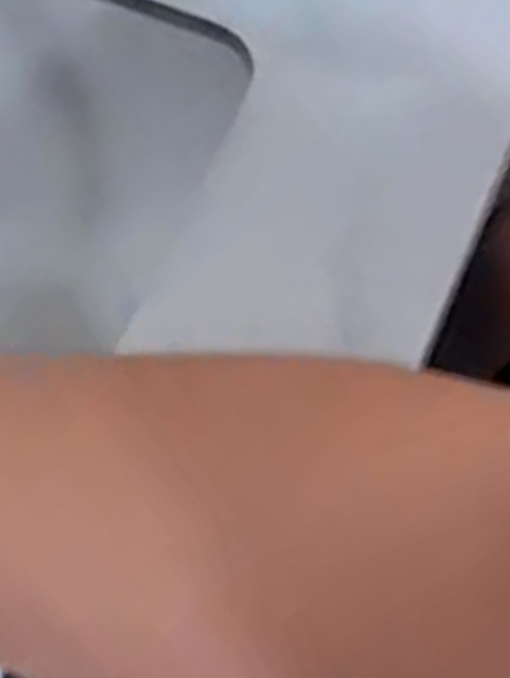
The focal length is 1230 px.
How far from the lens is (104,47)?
1.548 feet

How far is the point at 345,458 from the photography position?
30.0 centimetres

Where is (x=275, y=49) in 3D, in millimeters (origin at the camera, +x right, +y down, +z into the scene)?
(7, -104, 438)

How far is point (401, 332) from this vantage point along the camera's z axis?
398mm

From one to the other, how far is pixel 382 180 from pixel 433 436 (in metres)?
0.136

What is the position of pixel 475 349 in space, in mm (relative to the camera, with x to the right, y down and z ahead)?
(117, 5, 652)

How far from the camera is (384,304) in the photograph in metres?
0.404

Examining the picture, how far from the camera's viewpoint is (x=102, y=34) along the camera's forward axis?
18.42 inches

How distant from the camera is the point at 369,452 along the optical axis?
302 mm

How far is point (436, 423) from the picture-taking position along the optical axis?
310mm

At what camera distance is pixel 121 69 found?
0.468 m

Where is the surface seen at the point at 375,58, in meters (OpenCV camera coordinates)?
(0.042, -0.099, 0.429)

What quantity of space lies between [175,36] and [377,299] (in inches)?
5.06

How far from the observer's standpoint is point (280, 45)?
17.22 inches
